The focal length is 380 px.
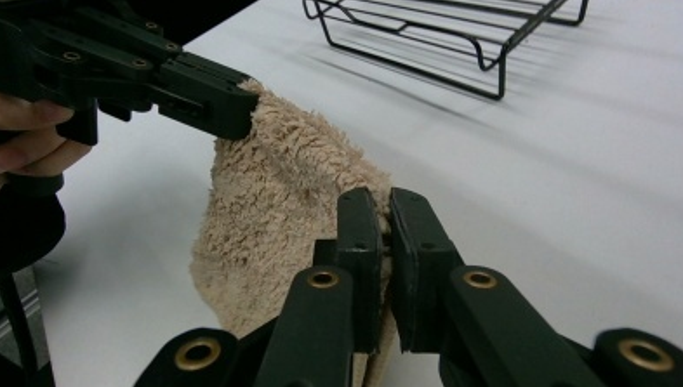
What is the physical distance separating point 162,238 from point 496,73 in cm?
27.7

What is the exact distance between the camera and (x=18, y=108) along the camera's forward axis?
15.6cm

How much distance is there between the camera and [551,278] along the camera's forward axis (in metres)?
0.178

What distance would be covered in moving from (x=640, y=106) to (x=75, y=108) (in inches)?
11.83

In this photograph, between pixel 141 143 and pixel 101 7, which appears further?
pixel 141 143

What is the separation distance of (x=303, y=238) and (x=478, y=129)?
157 mm

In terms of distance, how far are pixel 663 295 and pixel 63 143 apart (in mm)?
292

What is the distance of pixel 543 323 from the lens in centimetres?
5.6

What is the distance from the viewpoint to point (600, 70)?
25.9 centimetres

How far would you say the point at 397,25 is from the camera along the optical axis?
0.380 m

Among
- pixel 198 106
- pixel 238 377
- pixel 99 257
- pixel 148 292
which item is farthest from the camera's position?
pixel 99 257

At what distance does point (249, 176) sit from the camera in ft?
0.574

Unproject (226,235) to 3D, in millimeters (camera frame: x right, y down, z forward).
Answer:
(-57, 21, 188)

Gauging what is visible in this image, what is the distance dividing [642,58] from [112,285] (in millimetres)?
394

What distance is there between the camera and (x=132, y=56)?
6.13 inches

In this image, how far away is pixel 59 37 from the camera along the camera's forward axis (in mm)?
145

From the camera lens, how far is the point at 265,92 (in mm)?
167

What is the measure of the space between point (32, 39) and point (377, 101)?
22.1 centimetres

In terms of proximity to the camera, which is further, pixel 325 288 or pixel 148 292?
pixel 148 292

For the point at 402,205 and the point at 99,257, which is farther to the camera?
the point at 99,257

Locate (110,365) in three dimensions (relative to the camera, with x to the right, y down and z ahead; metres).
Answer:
(-0.131, 0.098, 0.215)

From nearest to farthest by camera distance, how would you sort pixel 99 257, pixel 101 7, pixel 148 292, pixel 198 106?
pixel 198 106
pixel 101 7
pixel 148 292
pixel 99 257

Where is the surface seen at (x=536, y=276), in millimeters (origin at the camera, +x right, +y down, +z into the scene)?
(94, 40, 181)
